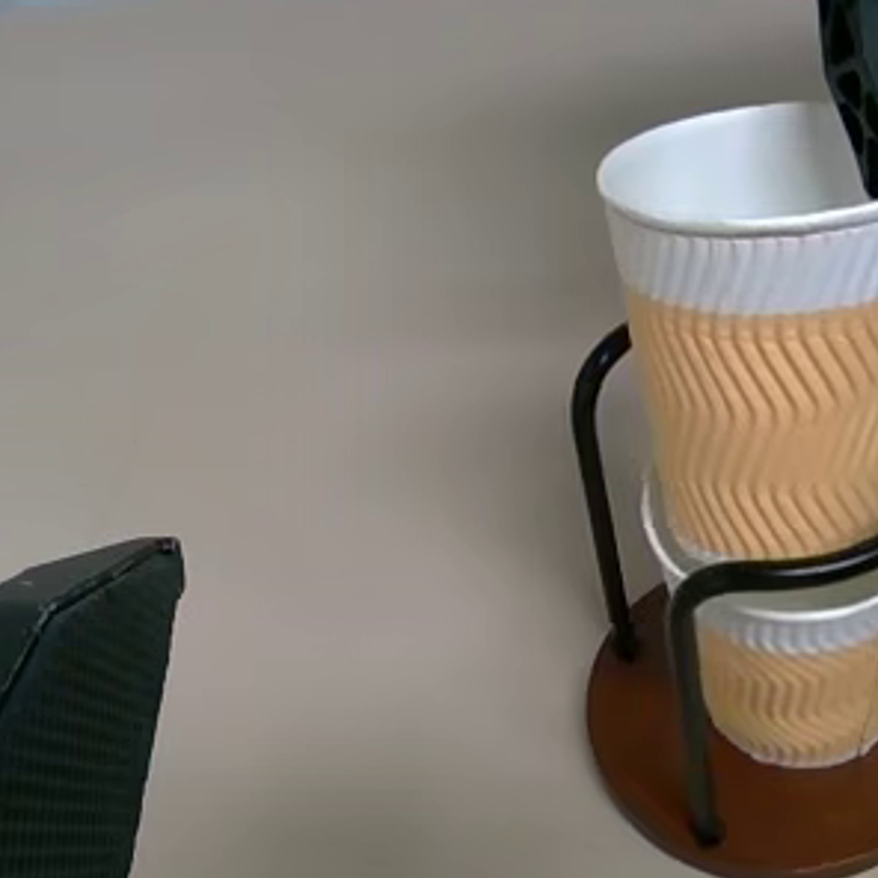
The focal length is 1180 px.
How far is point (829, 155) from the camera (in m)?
0.253
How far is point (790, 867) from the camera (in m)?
0.288
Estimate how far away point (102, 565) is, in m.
0.092
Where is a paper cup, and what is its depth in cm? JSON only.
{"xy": [778, 286], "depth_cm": 20.6}
